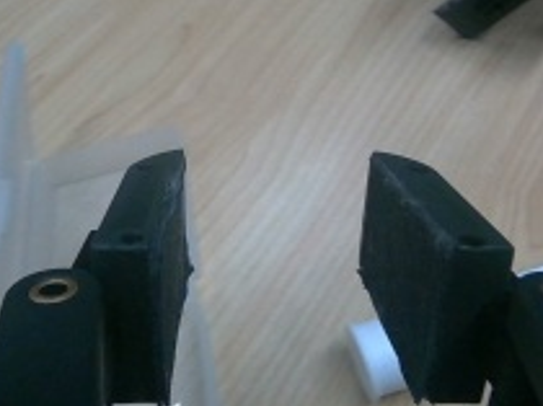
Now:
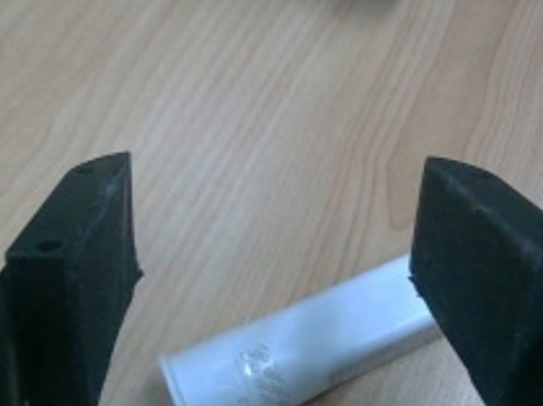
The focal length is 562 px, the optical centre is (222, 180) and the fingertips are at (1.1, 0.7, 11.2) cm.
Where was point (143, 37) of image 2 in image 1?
[318, 83]
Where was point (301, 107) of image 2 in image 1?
[453, 146]
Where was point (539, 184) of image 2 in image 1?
out of view
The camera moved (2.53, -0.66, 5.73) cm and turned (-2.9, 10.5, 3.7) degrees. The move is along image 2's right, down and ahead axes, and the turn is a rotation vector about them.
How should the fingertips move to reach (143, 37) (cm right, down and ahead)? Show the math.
In image 1: (318, 83)
Lens distortion: small
Without the rotation = (318, 83) rotated by (2.9, -10.5, -3.7) degrees = (207, 52)
Shift in x = 207 - 143 = 64 px
Pixels from centre = 207 - 222 = -15 px
Depth = (focal length · move right - pixels from centre · move ahead) / shift = (562 · 2.53 - (-15) · 5.73) / 64 = (1421.86 - (-85.95)) / 64 = 1507.81 / 64 = 23.6 cm
Right of the camera = (x - centre x) · depth / focal length = (143 - 222) · 23.6 / 562 = -3.3 cm
Down from the camera = (y - centre y) · depth / focal length = (37 - 180) · 23.6 / 562 = -6.0 cm
Offset = (right, down, depth) - fingertips = (-3.3, -6.0, 23.6) - (1.1, 0.7, 11.2) = (-4.4, -6.7, 12.4) cm
If I closed now, would that point be between the fingertips? no
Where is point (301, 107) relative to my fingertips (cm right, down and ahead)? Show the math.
In image 1: (453, 146)
Lens distortion: small
Without the rotation = (453, 146) rotated by (2.9, -10.5, -3.7) degrees = (337, 109)
Shift in x = 337 - 301 = 36 px
Pixels from centre = 337 - 222 = 115 px
Depth = (focal length · move right - pixels from centre · move ahead) / shift = (562 · 2.53 - 115 · 5.73) / 36 = (1421.86 - 658.95) / 36 = 762.91 / 36 = 21.2 cm
Right of the camera = (x - centre x) · depth / focal length = (301 - 222) · 21.2 / 562 = 3.0 cm
Down from the camera = (y - centre y) · depth / focal length = (107 - 180) · 21.2 / 562 = -2.8 cm
Offset = (right, down, depth) - fingertips = (3.0, -2.8, 21.2) - (1.1, 0.7, 11.2) = (1.9, -3.5, 10.0) cm
If I closed now, would that point be between the fingertips? no
